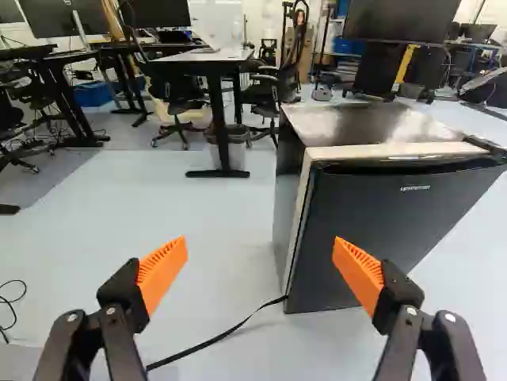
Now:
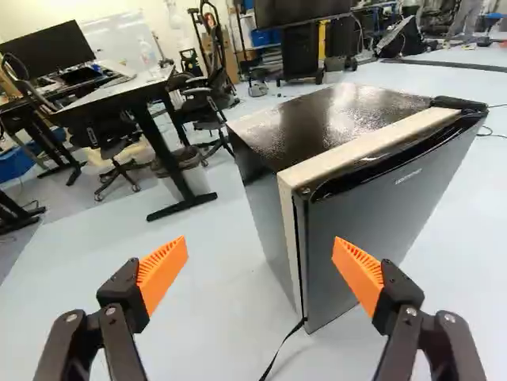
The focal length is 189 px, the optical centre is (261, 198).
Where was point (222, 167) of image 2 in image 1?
[262, 153]
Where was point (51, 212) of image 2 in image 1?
[112, 143]
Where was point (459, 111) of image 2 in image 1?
[486, 151]
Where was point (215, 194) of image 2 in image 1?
[248, 173]
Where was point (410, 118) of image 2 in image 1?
[441, 143]
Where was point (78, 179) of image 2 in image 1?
[142, 124]
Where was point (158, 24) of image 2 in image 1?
[251, 8]
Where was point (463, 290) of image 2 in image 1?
hidden
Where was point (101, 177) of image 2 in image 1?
[161, 128]
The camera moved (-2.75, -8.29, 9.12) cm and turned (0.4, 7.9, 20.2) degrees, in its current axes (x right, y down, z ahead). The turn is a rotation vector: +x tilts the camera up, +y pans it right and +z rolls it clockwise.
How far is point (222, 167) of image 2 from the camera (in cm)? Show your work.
Same point in image 1: (262, 153)
Lens distortion: small
Corrected for the turn = (262, 153) rotated by (-0.4, -7.9, -20.2) degrees = (221, 161)
Shift in y = 161 − 167 = -6 px, too small to triangulate
Depth by eye ≈ 188.5 cm
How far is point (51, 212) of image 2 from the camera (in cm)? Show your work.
Same point in image 1: (112, 143)
Lens distortion: too large to triangulate
Depth by eye ≈ 185.7 cm
